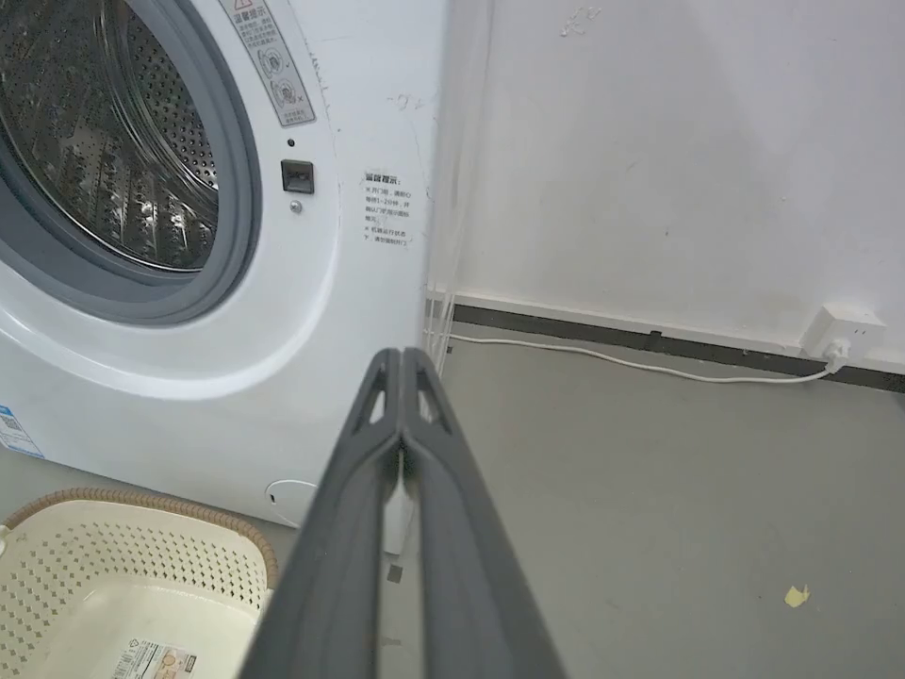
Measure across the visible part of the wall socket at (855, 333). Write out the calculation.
Real size ≈ 12.2 cm
Opposite edges: (808, 329), (882, 336)
Apparent size = √((882 - 808)² + (336 - 329)²) = 74 px
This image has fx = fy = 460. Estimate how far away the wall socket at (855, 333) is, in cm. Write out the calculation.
Depth = focal length · real size / apparent size = 460 · 12.2 / 74 = 75.8 cm
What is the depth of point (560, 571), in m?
0.585
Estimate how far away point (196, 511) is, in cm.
46.3
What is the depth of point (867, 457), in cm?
72.1
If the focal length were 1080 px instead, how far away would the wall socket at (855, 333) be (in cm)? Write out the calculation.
Depth = focal length · real size / apparent size = 1080 · 12.2 / 74 = 178.1 cm
